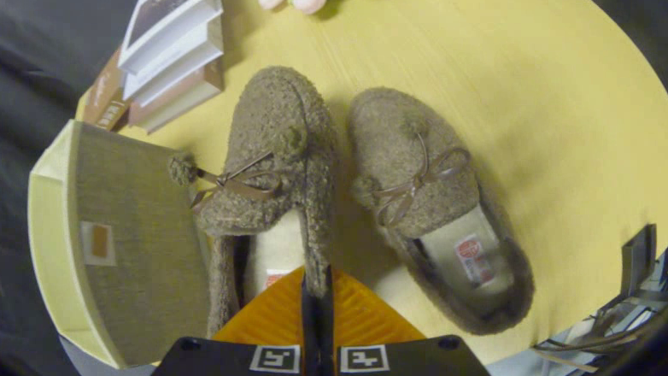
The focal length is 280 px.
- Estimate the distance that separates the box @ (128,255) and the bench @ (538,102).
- 425 mm
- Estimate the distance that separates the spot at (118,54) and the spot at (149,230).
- 448 mm
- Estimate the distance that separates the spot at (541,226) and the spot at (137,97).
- 522 mm
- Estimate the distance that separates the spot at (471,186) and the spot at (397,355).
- 128 mm
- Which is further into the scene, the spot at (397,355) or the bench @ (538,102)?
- the bench @ (538,102)
